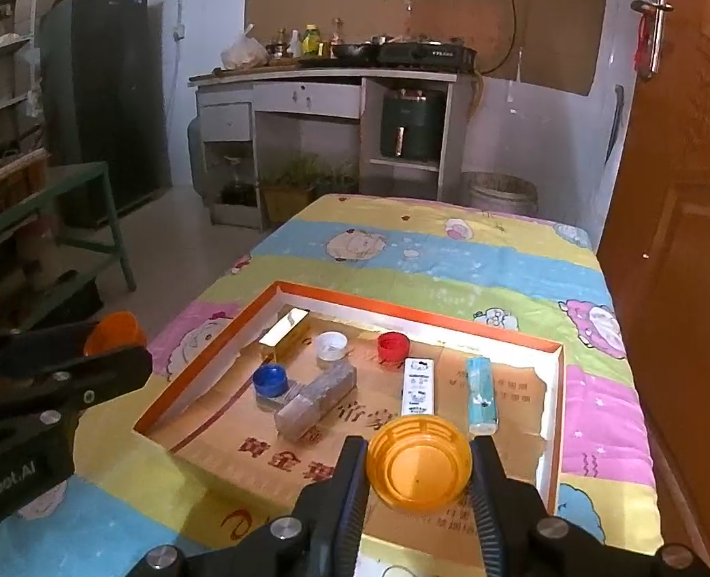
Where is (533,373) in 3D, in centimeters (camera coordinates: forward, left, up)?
(35.4, -16.3, -7.7)

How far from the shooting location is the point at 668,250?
520 mm

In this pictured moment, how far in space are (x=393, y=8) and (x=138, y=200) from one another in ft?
6.38

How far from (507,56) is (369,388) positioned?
180.4 centimetres

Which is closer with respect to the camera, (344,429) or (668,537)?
(344,429)

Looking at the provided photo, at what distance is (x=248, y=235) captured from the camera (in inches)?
77.16

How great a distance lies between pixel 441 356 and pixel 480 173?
1.57 m

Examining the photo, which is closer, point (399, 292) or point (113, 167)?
point (399, 292)

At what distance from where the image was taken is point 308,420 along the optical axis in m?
0.31

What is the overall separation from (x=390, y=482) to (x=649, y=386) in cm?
66.0

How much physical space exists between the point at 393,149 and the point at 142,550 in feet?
5.30

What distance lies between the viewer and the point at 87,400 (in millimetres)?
123

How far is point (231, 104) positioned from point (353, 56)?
0.57 metres

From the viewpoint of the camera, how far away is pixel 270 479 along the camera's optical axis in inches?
10.23

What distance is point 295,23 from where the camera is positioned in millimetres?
1890

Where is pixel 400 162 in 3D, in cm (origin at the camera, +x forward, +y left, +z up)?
(161.6, -16.9, 50.5)

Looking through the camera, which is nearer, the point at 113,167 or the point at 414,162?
the point at 414,162

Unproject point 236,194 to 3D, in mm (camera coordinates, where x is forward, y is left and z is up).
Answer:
(2017, 603, 476)

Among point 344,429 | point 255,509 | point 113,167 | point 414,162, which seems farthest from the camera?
point 113,167

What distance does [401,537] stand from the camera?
220 mm

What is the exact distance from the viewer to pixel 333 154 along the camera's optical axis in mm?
1924

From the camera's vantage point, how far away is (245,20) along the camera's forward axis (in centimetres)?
197.8

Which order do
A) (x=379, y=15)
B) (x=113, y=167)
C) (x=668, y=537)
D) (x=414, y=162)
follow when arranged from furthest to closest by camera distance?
(x=113, y=167)
(x=379, y=15)
(x=414, y=162)
(x=668, y=537)
